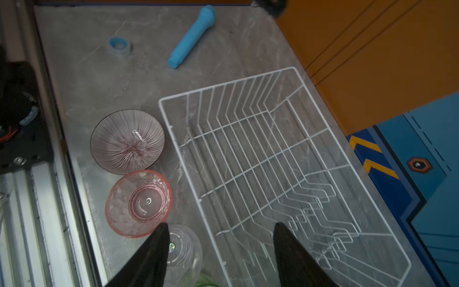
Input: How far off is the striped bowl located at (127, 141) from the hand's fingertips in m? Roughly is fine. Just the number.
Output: 0.31
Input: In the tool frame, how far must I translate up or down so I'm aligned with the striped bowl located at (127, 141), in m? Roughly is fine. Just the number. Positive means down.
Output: 0.07
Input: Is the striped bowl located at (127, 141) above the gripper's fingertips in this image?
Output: yes
